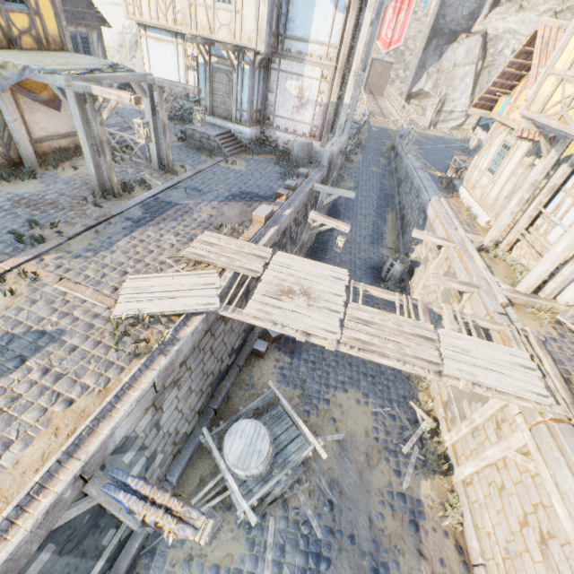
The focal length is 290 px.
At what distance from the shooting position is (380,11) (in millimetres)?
12633

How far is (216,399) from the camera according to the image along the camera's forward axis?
7.73 meters

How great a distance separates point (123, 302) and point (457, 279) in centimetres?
957

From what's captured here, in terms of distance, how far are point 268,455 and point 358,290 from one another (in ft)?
14.1

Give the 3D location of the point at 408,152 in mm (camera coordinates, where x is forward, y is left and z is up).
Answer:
(18750, -7939, 8818)

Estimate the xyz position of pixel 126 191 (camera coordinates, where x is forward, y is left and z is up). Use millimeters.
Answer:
(9359, 5250, 3115)

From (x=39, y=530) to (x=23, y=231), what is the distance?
676cm

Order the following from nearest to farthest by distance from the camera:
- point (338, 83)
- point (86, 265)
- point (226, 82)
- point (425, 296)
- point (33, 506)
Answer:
1. point (33, 506)
2. point (86, 265)
3. point (425, 296)
4. point (338, 83)
5. point (226, 82)

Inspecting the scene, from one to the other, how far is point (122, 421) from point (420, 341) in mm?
5684

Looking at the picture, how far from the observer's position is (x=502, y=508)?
5961 millimetres

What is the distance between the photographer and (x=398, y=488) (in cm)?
717

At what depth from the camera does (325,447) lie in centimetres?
762

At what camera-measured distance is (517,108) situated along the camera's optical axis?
1126 centimetres

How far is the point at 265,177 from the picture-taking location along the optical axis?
12273 mm

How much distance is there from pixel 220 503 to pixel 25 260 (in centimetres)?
688

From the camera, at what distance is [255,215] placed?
895 cm

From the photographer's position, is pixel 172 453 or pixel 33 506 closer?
pixel 33 506

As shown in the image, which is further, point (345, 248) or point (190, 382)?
point (345, 248)

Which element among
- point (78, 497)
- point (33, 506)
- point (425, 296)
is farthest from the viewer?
point (425, 296)

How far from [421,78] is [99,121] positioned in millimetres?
45968

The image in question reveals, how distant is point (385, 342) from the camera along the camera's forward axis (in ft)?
19.6

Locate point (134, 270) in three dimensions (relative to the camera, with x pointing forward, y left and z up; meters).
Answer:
(6.76, 3.60, 0.39)

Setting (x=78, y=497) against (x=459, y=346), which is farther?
(x=459, y=346)
